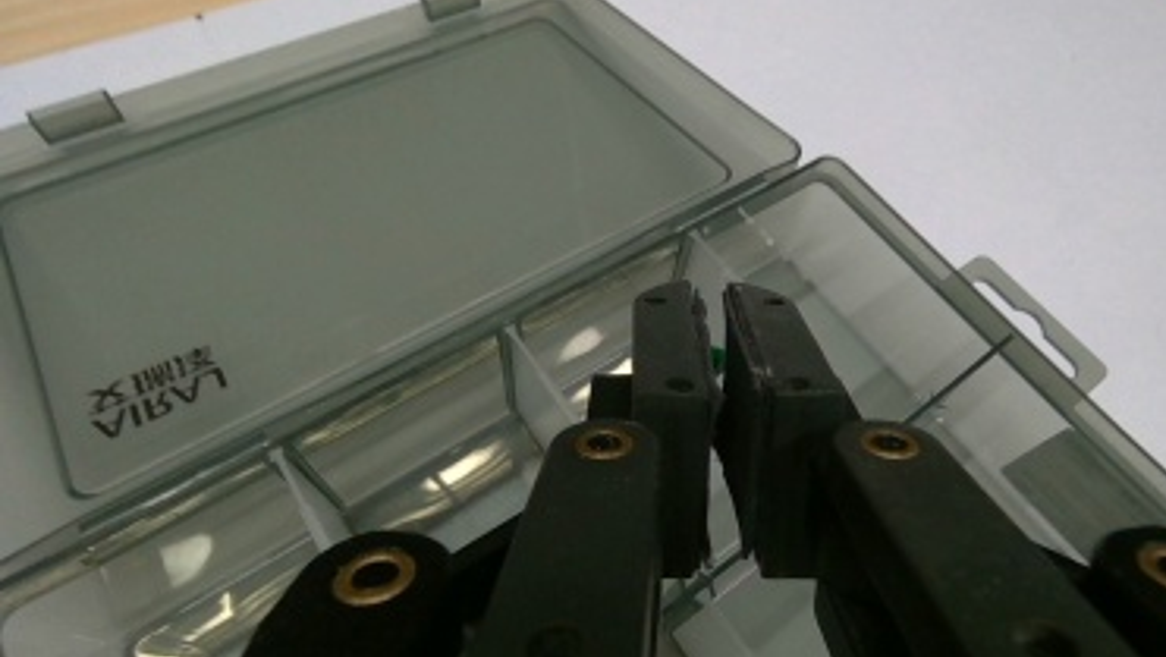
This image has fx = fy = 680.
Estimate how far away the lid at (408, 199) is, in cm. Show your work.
True size: about 19.2 cm
Endpoints: (22, 316), (735, 102)
Size in pixels = sqrt((735 - 22)^2 + (316 - 102)^2) = 744 px
Distance = focal length * true size / size in pixels = 680 * 19.2 / 744 = 17.5 cm
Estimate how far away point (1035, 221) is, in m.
0.236
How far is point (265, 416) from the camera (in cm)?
15.0
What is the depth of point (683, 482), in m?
0.083
